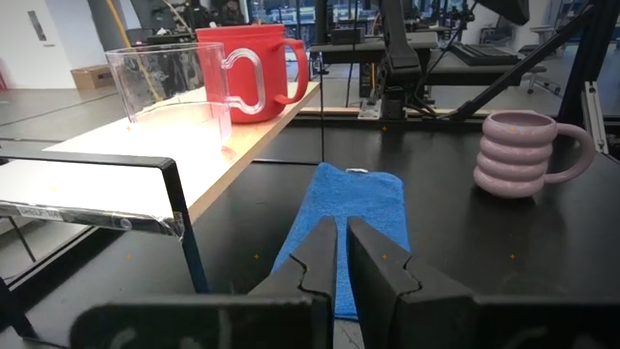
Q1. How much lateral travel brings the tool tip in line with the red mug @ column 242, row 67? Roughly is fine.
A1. left by 6 centimetres

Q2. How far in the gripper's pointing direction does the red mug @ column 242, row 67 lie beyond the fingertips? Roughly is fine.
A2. around 14 centimetres

